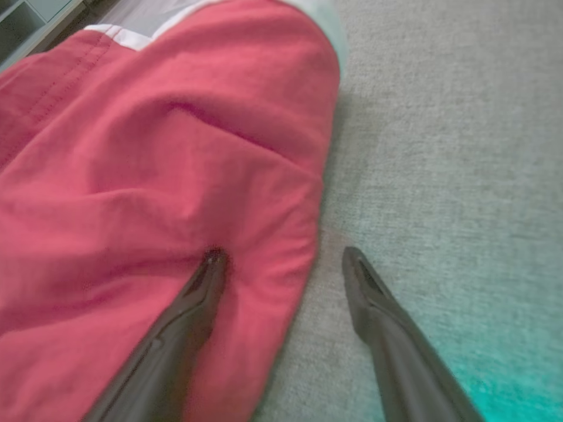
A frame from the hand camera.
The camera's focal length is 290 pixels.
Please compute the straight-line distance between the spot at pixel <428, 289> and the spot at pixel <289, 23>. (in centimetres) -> 9.5 centimetres.
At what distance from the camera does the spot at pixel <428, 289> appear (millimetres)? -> 81 millimetres.
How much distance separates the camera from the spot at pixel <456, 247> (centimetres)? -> 8.4 centimetres.
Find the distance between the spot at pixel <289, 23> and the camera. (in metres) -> 0.098 metres.
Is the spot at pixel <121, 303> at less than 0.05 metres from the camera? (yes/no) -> No.
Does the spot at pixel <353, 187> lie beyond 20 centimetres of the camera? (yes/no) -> No.
